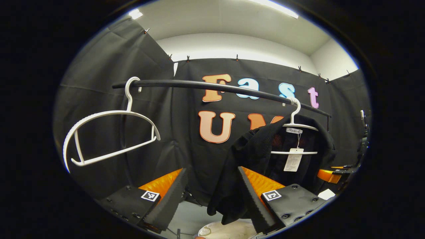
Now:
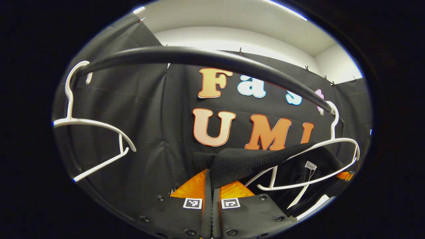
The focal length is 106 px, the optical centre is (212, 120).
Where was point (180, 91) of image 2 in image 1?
[187, 96]
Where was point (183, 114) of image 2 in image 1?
[190, 116]
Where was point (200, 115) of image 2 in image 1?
[204, 116]
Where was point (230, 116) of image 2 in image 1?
[231, 116]
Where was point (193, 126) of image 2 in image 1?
[199, 127]
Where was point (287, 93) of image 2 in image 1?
[281, 93]
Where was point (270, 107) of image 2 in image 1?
[265, 106]
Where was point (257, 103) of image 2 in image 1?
[253, 103]
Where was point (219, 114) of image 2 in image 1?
[221, 115]
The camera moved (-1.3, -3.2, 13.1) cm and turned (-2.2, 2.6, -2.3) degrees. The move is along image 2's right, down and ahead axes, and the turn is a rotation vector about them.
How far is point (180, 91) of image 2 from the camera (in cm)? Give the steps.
Same point in image 1: (187, 96)
Lens distortion: too large to triangulate
Depth by eye ≈ 80.3 cm
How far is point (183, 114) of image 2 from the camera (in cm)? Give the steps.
Same point in image 1: (190, 116)
Lens distortion: small
With the camera's turn undone = (190, 116) rotated by (2.2, -2.6, 2.3) degrees = (185, 111)
Disparity in y = 111 - 114 = -3 px, too small to triangulate
Depth by eye ≈ 80.8 cm
